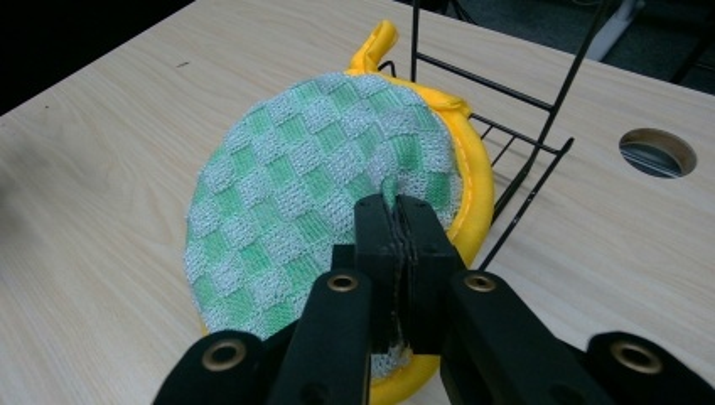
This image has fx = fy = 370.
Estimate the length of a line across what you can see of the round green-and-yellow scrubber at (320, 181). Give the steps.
True size: about 12.4 cm
Opposite edges: (187, 231), (470, 126)
Size in the image = sqrt((470 - 187)^2 + (231 - 126)^2) = 302 px
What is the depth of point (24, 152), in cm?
36.1
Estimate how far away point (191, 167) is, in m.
0.322
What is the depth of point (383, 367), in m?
0.099
